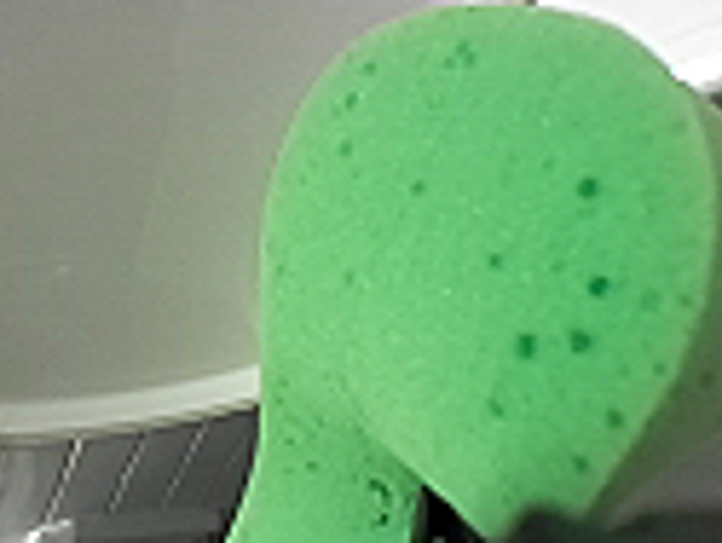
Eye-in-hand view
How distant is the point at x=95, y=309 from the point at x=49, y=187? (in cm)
5 cm

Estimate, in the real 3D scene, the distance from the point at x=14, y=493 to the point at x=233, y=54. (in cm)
64 cm

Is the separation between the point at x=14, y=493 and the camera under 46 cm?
no

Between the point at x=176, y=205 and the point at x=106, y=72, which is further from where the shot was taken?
the point at x=176, y=205

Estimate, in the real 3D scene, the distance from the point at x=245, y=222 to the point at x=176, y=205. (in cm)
3 cm

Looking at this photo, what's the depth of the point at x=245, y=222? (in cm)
23 cm

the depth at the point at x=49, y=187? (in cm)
20 cm

